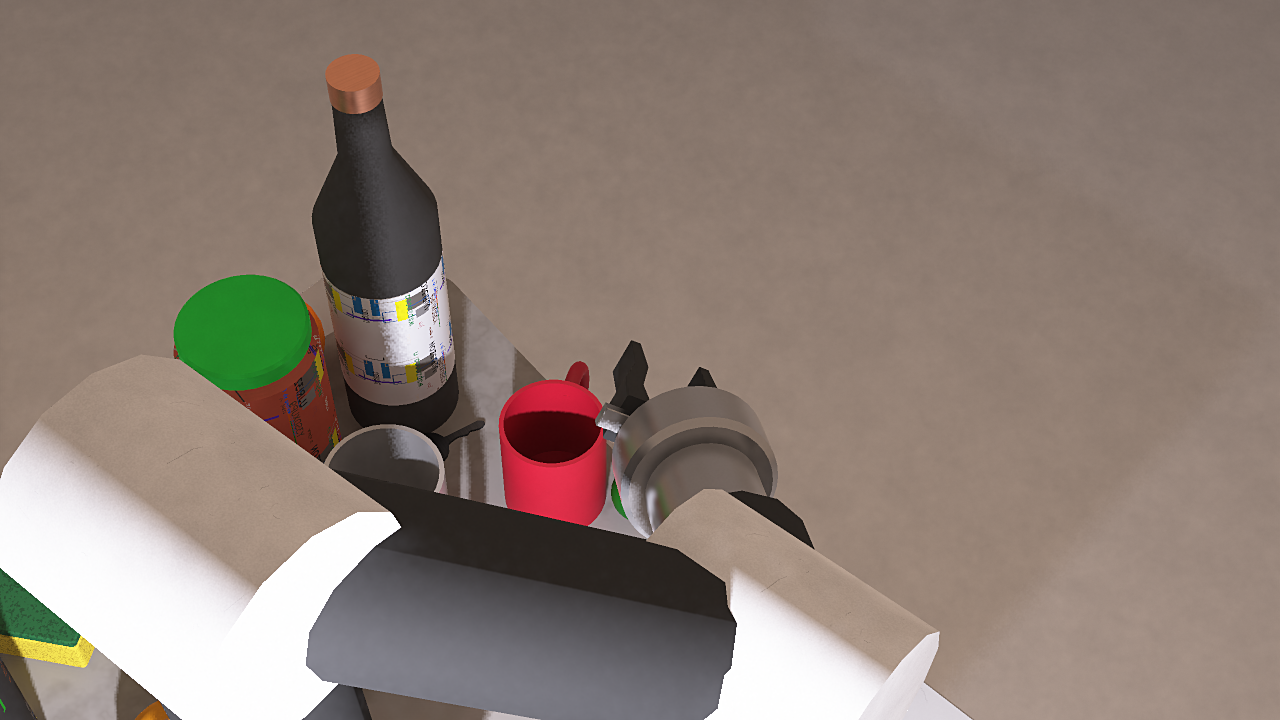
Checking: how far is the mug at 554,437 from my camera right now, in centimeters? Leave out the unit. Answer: 114.6
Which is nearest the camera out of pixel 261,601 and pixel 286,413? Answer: pixel 261,601
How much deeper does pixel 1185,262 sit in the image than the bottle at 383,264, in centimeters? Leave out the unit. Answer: 132.4
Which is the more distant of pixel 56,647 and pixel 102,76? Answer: pixel 102,76
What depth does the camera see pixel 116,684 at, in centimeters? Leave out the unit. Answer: 105.4
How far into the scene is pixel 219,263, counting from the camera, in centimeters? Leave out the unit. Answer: 232.2
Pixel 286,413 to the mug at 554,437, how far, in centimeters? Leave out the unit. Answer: 18.7
